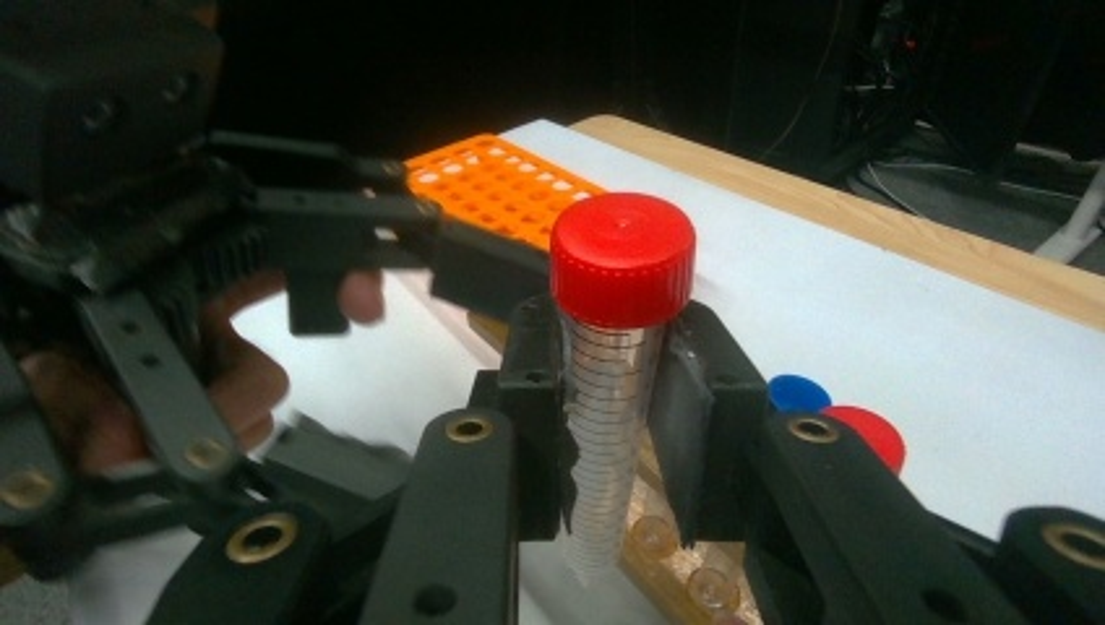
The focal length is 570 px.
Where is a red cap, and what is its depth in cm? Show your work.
Position in the image: (624, 233)
Endpoints: (551, 260), (691, 260)
Size in the image = 691 − 551 = 140 px
Real size ≈ 1.8 cm
Depth = focal length × real size ÷ size in the image = 570 × 1.8 ÷ 140 = 7.3 cm
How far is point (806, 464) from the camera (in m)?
0.063
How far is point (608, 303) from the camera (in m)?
0.069
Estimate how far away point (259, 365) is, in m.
0.169
